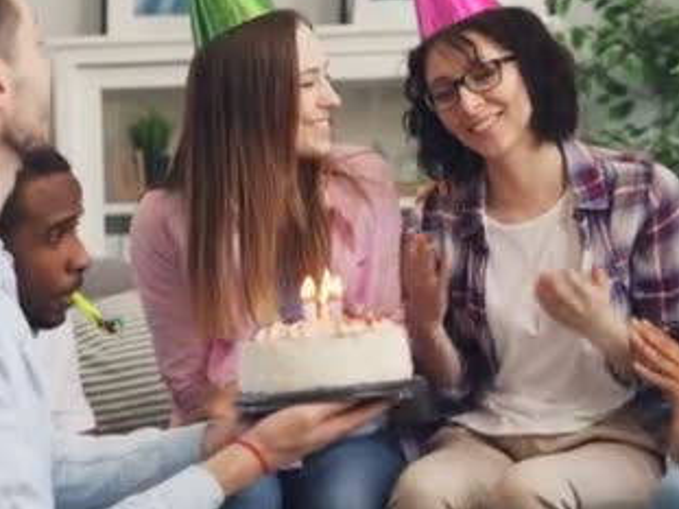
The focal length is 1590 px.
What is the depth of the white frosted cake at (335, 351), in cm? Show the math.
Opposite edges: (236, 362), (410, 345)
True size ≈ 21.2 cm
Apparent size = √((410 - 236)² + (362 - 345)²) = 175 px
Depth = focal length × true size / apparent size = 1590 × 21.2 / 175 = 192.6 cm
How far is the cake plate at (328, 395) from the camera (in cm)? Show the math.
Opposite edges: (234, 407), (423, 389)
True size ≈ 22.9 cm
Apparent size = √((423 - 234)² + (407 - 389)²) = 190 px
Depth = focal length × true size / apparent size = 1590 × 22.9 / 190 = 191.6 cm
